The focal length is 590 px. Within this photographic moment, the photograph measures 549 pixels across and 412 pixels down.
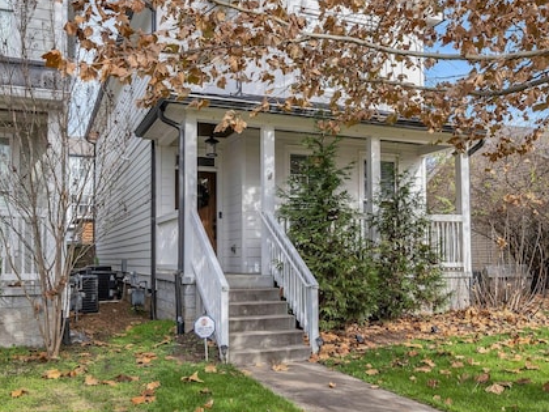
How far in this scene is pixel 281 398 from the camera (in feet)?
19.4

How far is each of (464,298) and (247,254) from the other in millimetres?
4432

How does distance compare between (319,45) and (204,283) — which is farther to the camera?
(204,283)

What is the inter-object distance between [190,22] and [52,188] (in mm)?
4051

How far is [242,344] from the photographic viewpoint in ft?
26.6

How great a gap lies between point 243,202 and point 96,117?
16.0ft

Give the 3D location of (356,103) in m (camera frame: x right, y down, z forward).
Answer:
(1.01, -1.26, 7.20)

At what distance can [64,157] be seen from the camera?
8.01 meters

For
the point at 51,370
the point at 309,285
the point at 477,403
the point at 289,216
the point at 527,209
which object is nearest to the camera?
the point at 477,403

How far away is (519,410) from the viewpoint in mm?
5248

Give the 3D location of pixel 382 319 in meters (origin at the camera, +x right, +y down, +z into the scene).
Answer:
(1.87, 1.97, 10.19)

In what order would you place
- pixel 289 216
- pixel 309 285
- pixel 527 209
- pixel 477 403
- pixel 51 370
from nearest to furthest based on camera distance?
pixel 477 403 < pixel 51 370 < pixel 309 285 < pixel 289 216 < pixel 527 209

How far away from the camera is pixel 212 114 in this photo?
32.3ft

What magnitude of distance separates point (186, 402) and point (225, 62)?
324 cm

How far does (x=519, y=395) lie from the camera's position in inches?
225

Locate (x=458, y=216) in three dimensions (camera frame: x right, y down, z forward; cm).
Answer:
(374, 21, 1178)

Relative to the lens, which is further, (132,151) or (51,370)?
(132,151)

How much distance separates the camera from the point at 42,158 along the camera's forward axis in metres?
7.98

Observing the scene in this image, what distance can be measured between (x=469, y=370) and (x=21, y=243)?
249 inches

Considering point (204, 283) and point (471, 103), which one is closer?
point (471, 103)

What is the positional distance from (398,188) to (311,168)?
2043 mm

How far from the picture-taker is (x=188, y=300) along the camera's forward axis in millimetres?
9351

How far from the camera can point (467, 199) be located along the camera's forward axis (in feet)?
38.9
